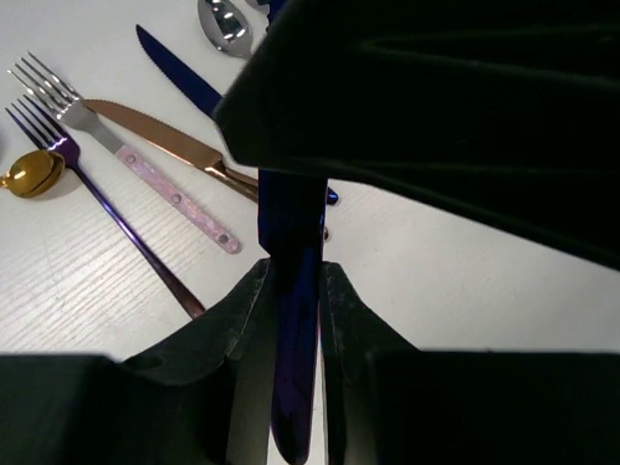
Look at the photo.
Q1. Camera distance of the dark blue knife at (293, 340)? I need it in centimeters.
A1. 15.4 centimeters.

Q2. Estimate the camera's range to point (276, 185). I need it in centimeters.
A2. 13.2 centimeters.

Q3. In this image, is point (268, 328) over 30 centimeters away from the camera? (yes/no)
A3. No.

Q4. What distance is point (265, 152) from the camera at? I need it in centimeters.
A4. 8.7 centimeters.

